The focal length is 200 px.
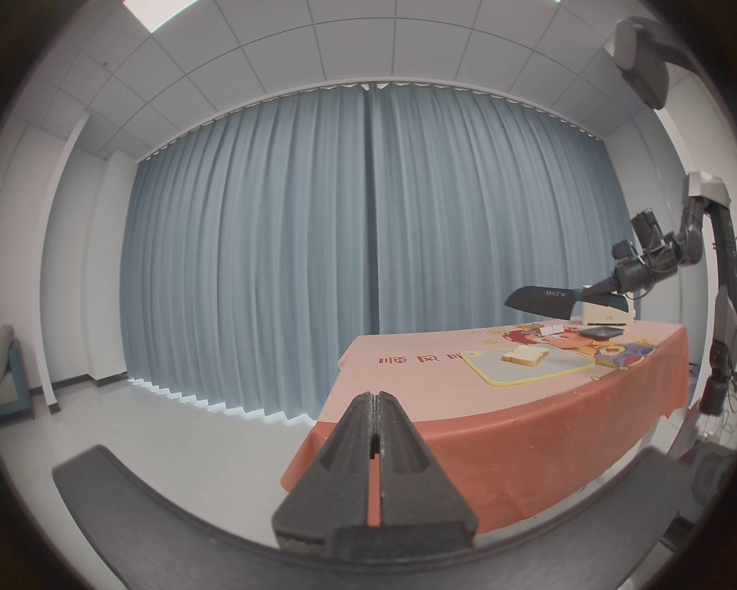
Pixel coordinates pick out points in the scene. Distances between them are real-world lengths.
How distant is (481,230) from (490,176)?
0.471m

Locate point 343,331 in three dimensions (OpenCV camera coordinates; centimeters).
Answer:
(-16.0, 23.7, 127.7)

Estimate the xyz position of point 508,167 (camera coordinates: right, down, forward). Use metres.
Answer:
(1.136, -1.026, 1.235)

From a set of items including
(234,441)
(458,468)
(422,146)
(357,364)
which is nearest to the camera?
(458,468)

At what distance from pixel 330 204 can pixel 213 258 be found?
1.020 metres

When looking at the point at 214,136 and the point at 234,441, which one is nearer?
the point at 234,441

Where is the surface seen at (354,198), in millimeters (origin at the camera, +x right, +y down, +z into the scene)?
(-91, -647, 1266)

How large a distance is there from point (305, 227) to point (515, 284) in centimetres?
153.1

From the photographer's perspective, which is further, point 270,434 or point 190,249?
point 190,249

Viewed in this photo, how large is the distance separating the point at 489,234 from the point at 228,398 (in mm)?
2391

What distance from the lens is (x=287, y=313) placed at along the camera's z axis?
1324mm

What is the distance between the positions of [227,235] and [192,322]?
78.9 cm

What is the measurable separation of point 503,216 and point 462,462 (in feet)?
5.255

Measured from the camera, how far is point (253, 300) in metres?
1.304

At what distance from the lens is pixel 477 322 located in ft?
4.093

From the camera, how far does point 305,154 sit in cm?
129.7

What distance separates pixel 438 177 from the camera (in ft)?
4.167

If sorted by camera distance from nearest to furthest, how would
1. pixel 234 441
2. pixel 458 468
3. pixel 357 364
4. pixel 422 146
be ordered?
pixel 458 468 → pixel 357 364 → pixel 234 441 → pixel 422 146

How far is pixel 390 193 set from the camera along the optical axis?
1275 mm

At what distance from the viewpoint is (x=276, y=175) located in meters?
1.311

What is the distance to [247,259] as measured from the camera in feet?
4.342

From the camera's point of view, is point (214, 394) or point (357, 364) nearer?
point (357, 364)

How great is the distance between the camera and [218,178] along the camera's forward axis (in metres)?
1.340
